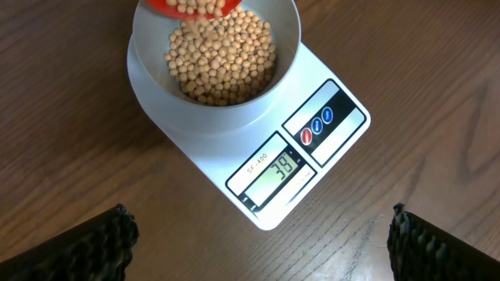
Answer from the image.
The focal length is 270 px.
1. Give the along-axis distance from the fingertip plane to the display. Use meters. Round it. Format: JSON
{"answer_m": 0.14}
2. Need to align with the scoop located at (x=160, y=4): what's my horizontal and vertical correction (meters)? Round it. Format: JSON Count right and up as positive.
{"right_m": -0.07, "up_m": 0.07}
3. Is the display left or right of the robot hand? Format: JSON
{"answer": "right"}
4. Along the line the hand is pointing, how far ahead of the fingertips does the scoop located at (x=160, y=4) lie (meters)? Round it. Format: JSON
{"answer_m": 0.12}
